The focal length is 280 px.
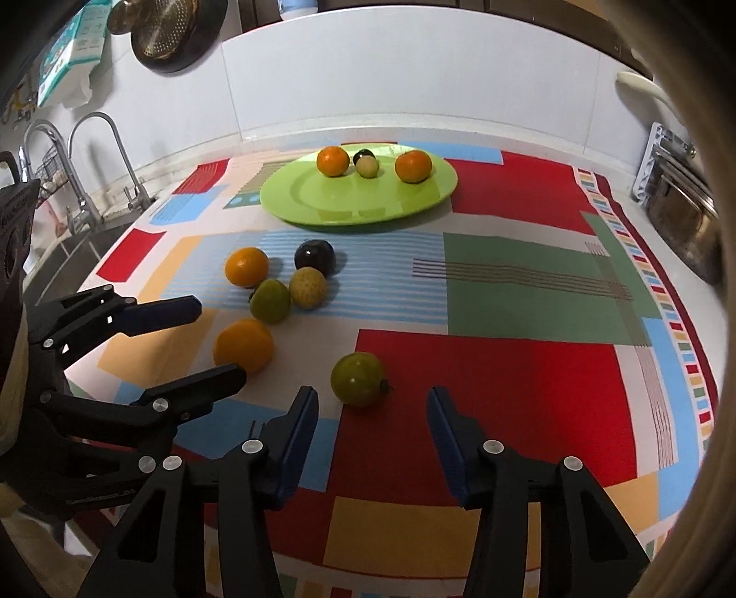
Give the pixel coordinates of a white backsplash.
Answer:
(414, 69)

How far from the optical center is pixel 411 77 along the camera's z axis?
294 millimetres

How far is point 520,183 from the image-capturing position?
303 millimetres

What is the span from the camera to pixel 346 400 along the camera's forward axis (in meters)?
0.137

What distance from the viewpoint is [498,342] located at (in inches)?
6.48

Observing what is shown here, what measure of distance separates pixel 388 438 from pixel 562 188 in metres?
0.388

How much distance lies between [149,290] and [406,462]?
28.0 cm

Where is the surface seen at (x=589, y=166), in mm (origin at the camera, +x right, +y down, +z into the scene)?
(357, -246, 314)

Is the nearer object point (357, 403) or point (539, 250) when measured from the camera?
point (357, 403)

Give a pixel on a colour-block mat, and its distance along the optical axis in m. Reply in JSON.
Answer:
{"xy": [528, 368], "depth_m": 0.152}

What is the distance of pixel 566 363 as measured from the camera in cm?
15.0

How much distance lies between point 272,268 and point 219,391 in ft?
0.423

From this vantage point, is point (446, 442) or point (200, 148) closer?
point (446, 442)

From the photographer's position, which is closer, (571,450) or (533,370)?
(571,450)

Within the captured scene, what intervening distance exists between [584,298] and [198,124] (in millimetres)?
629

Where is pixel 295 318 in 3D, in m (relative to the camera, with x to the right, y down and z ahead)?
(-0.052, 0.001, 0.186)

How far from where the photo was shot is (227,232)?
0.267 meters

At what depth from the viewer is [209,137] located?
0.385m

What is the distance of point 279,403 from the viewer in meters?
0.148
